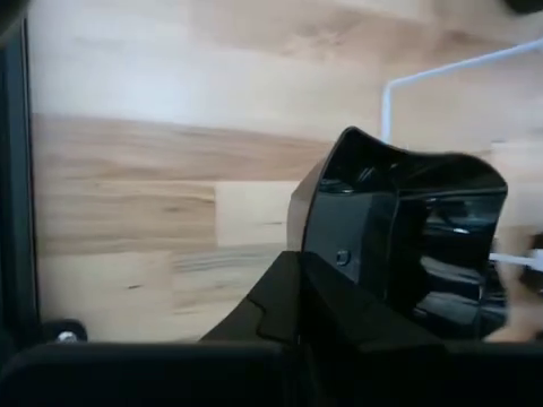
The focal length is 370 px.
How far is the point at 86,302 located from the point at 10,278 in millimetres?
42

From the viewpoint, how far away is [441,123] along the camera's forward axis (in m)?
0.320

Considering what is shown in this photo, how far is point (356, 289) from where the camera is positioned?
0.259ft

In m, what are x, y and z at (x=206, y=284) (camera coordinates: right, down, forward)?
(-0.043, 0.054, 0.244)

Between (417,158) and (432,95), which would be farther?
(432,95)

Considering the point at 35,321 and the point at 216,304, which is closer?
the point at 35,321

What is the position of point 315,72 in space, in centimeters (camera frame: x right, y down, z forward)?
(3.2, -9.5, 26.7)

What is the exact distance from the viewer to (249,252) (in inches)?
10.04

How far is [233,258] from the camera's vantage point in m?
0.251

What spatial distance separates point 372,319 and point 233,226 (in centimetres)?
18.9

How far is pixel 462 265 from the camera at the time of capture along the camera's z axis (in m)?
0.137

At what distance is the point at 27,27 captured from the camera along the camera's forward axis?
19.5cm

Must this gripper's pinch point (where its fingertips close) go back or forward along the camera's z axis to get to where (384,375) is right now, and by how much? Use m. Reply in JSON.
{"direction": "back", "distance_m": 0.061}

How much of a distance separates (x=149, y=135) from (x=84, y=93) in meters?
0.042

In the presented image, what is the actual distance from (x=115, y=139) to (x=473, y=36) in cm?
31.6

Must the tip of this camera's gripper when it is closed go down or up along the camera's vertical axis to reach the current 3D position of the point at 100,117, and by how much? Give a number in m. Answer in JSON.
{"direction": "up", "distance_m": 0.071}

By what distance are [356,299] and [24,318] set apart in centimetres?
20.2

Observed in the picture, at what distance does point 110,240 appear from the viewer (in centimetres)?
21.8

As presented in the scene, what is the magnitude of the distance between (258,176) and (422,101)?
0.530 feet

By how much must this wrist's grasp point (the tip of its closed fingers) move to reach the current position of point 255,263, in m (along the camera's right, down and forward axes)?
(-0.020, 0.022, 0.148)

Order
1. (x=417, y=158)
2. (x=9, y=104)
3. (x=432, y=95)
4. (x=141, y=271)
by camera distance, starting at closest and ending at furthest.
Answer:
1. (x=417, y=158)
2. (x=9, y=104)
3. (x=141, y=271)
4. (x=432, y=95)

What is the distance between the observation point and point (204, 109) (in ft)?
0.776

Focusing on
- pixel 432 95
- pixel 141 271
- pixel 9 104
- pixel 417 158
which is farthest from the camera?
pixel 432 95

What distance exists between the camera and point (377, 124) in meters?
0.292

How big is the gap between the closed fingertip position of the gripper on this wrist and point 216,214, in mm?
143

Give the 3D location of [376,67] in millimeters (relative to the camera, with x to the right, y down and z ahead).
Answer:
(82, -107, 289)
